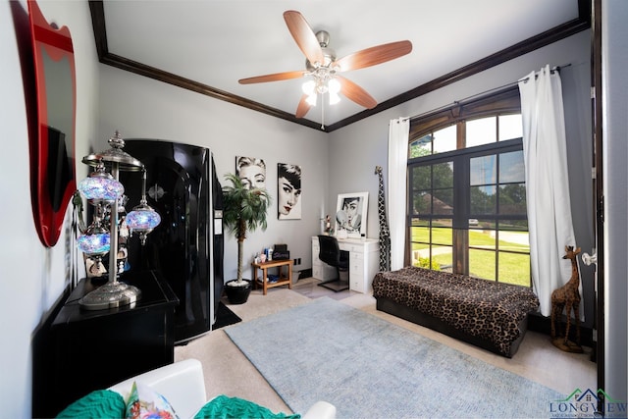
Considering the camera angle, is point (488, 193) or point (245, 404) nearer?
point (245, 404)

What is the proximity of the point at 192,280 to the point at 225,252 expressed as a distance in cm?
129

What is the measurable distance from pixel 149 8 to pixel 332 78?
1.68 metres

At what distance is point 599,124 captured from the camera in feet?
4.46

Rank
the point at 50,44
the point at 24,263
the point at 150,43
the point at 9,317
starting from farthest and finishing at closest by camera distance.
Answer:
the point at 150,43, the point at 50,44, the point at 24,263, the point at 9,317

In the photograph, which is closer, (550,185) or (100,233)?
(100,233)

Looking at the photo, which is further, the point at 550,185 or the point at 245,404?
the point at 550,185

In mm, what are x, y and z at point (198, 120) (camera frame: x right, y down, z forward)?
(-1608, -1246, 3348)

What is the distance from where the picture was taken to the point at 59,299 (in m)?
1.15

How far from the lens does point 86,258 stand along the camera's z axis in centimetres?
157

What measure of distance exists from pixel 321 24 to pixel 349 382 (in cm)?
300

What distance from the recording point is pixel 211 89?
3.38 m

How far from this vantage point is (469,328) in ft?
7.04

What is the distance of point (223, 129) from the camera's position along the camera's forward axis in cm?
358

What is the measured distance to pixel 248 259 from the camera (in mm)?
3814

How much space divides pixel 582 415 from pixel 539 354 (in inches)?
25.0

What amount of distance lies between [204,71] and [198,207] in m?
1.82

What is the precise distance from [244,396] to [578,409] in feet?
7.09

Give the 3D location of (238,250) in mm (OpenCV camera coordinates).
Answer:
(-1055, 579, 3373)

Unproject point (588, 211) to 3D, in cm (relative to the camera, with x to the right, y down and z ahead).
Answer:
(254, 2, 222)

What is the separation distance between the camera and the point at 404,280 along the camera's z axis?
9.21 feet

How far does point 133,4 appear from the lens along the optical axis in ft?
6.64

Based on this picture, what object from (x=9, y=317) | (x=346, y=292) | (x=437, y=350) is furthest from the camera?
(x=346, y=292)
